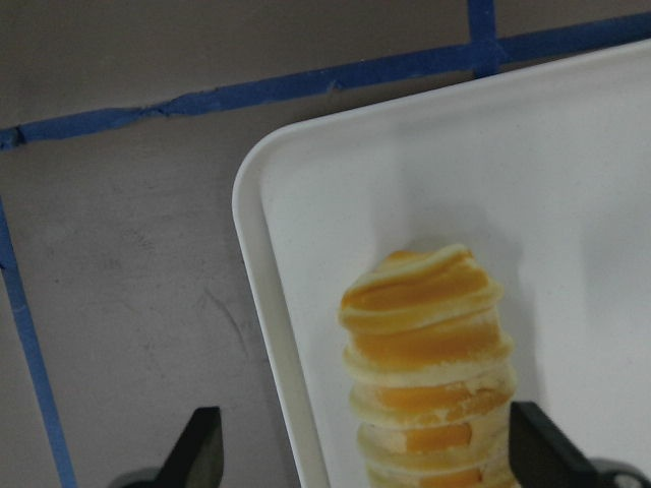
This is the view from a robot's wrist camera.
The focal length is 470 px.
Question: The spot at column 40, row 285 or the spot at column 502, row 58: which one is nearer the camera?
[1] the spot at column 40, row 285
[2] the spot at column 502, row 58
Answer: 2

